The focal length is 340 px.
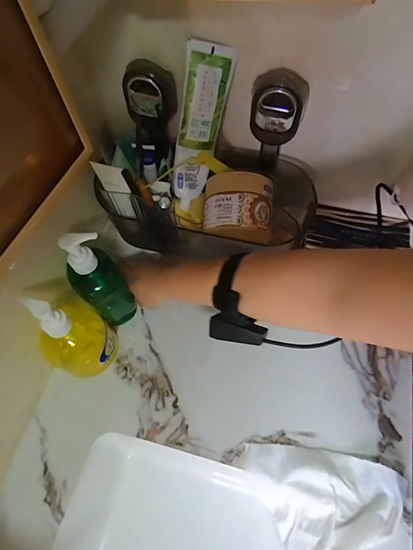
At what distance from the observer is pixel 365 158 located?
44.8 centimetres

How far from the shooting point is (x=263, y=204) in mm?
442

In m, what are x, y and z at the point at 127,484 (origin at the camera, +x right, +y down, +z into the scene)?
(-0.122, 0.324, 0.518)

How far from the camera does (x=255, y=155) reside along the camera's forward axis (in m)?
0.47

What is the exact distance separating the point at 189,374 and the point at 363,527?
273mm

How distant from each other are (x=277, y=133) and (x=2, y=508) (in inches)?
22.22

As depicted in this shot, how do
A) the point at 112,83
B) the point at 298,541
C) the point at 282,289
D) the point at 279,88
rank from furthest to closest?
the point at 112,83
the point at 298,541
the point at 279,88
the point at 282,289

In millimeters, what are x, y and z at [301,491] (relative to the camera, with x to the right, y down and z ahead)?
(117, 267, 413)

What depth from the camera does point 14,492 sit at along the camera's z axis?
1.359ft

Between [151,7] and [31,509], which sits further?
[31,509]

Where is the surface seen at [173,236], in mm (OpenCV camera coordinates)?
(-51, -58, 512)

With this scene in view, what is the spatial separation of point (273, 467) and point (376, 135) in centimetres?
43.4

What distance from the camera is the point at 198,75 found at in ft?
1.24

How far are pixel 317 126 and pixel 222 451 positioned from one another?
44.4 centimetres

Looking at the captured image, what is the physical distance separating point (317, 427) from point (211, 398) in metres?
0.14

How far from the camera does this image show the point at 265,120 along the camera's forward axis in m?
0.40

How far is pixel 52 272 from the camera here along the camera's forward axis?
0.45 meters

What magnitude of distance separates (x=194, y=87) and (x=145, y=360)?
14.47 inches

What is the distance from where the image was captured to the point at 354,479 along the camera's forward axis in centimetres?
41.4

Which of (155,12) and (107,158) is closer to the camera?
(155,12)

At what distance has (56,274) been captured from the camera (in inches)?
17.92

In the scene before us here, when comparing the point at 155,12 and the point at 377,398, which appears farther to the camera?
the point at 377,398

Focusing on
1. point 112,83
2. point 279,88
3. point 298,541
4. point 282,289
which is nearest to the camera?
point 282,289
